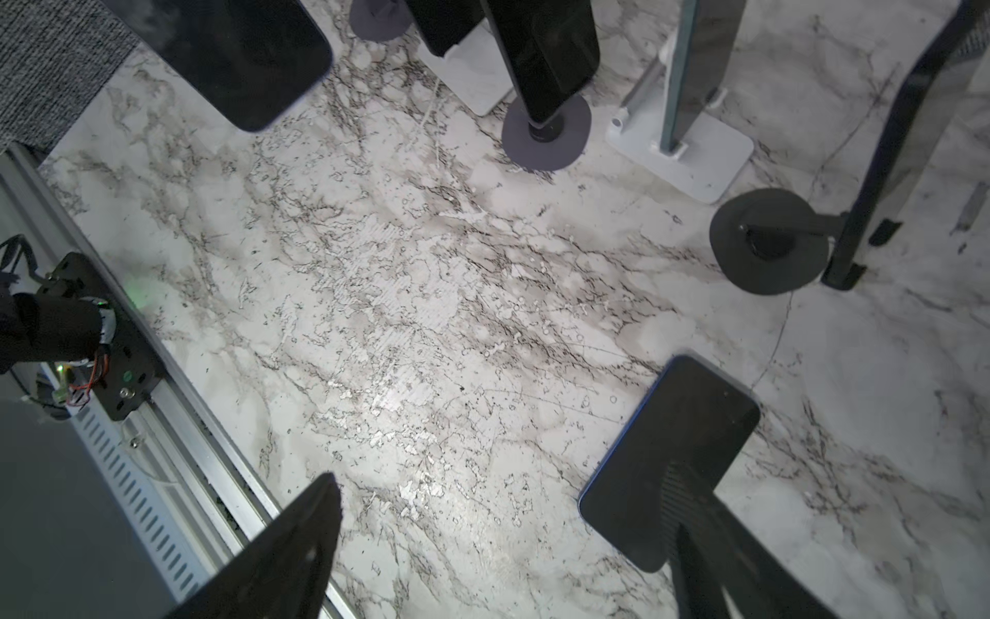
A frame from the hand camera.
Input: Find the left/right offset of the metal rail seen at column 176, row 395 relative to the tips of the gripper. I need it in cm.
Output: left: 31.7
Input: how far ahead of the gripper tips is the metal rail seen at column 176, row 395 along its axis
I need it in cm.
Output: 22.2
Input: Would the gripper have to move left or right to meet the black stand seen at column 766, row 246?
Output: right
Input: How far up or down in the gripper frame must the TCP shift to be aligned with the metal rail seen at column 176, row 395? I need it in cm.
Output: down: 16.3
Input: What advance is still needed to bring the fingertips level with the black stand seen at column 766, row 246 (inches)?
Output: 7.9
